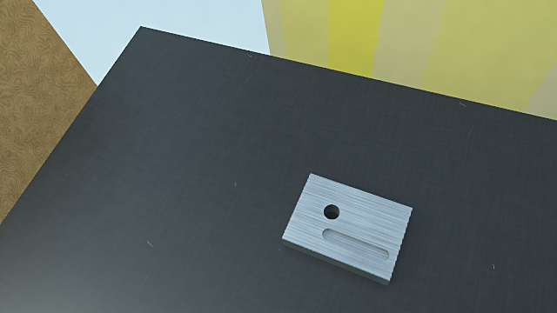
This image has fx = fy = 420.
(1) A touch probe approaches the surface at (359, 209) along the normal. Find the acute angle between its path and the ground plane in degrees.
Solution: 90
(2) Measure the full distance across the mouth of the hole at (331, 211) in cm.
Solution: 1.4
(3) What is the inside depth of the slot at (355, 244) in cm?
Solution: 0.6
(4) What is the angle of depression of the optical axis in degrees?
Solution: 61
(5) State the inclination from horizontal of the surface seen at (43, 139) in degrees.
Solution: 90
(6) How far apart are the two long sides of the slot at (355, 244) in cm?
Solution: 1.1
